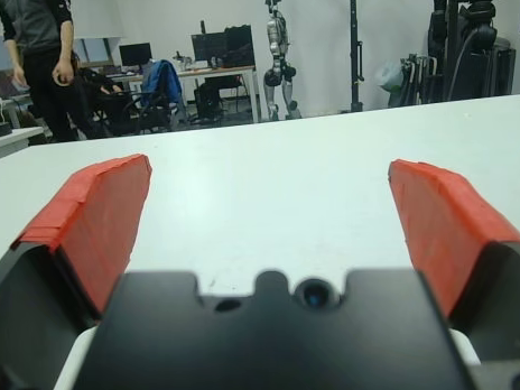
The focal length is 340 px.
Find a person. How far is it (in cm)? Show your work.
Pixel: (35, 20)
Opposite edges: (3, 37), (73, 25)
Size in the image = √((73 - 3)² + (37 - 25)²) = 71 px
Actual size ≈ 39.7 cm
Depth = focal length · actual size / size in the image = 340 · 39.7 / 71 = 190.1 cm
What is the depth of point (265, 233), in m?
0.294
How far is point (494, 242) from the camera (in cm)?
7.4
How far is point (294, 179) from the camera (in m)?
0.395
